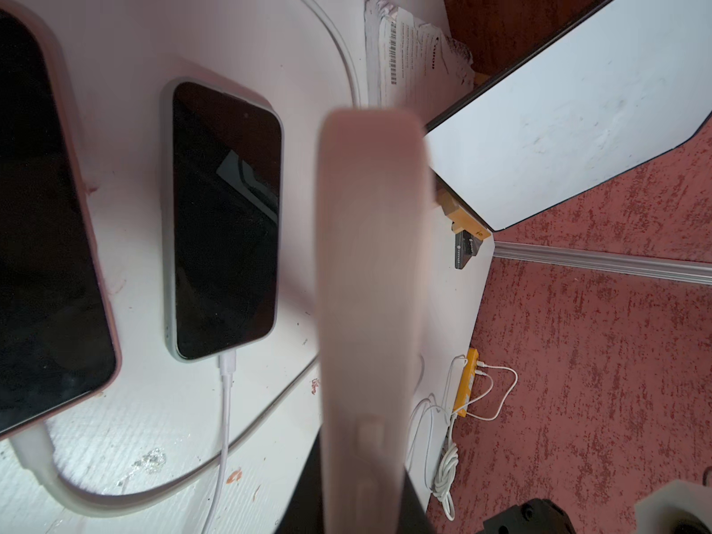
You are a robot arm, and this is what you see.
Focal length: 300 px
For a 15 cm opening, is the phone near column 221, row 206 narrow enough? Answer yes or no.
yes
